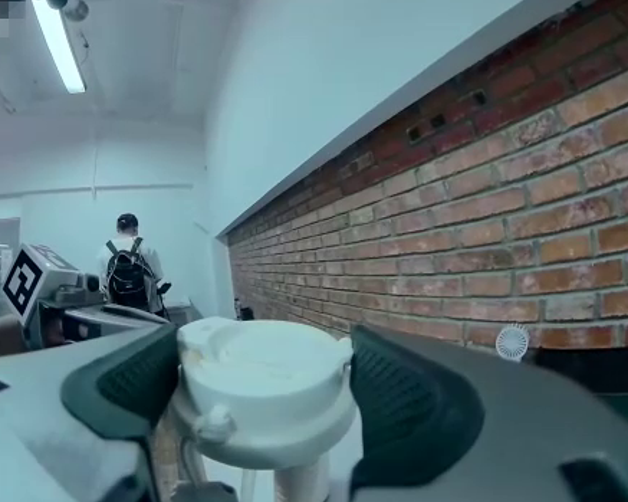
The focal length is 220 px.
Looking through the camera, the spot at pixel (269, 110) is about 86.1 cm away.
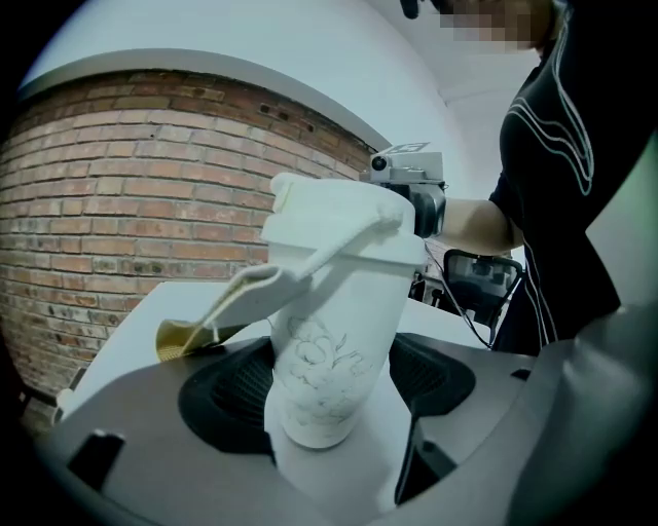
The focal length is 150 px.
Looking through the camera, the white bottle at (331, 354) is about 6.1 cm away.
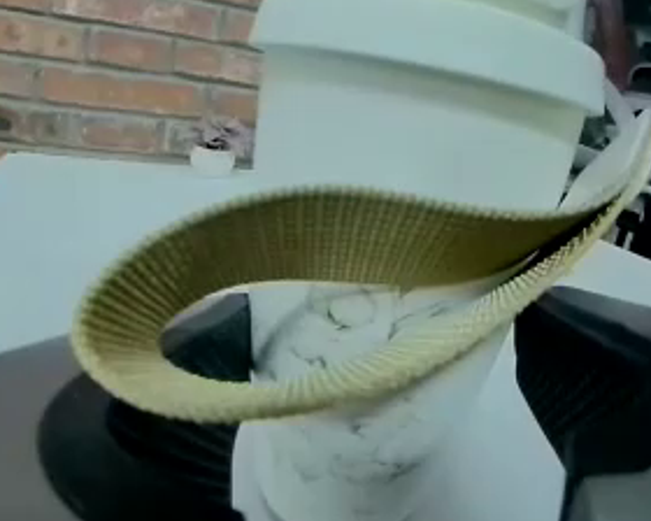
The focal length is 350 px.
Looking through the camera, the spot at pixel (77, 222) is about 30.6 cm away.
